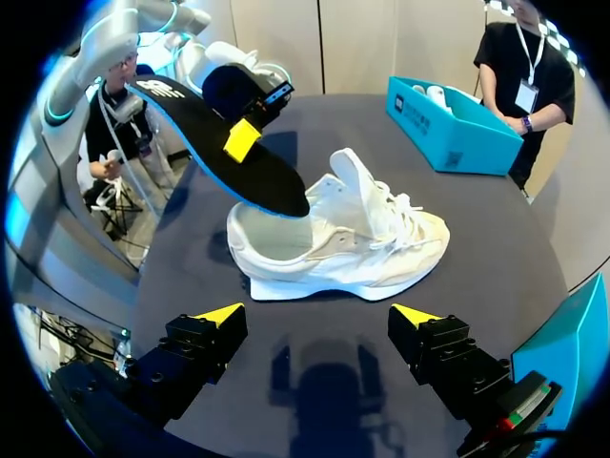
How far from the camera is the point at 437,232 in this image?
0.745ft

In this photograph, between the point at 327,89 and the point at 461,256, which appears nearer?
the point at 461,256

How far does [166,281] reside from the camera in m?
0.272

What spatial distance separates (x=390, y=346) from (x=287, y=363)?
0.128 m

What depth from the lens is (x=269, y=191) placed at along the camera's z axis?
0.613 feet

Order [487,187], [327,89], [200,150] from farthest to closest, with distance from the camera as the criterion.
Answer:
[327,89], [487,187], [200,150]

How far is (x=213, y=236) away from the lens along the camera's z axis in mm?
320

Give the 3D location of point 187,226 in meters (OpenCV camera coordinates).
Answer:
(-0.261, -0.016, 0.338)

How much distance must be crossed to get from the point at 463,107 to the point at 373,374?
0.831m

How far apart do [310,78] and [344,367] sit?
68.52 inches

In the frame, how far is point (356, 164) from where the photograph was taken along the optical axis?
143 millimetres

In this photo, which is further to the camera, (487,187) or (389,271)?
(487,187)

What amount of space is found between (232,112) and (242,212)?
14.0 cm

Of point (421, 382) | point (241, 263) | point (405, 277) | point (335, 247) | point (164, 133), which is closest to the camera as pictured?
point (421, 382)

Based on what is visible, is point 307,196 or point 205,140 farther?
point 307,196

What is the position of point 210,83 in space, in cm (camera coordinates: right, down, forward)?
(-13.7, -19.1, 17.2)

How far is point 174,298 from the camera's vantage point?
255mm

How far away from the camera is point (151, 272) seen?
282 mm

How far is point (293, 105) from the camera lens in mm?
651

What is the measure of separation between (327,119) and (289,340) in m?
0.584

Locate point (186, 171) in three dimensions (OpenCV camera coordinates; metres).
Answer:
(-0.370, -0.177, 0.454)

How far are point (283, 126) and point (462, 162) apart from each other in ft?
1.649

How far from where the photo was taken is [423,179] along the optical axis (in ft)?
1.222
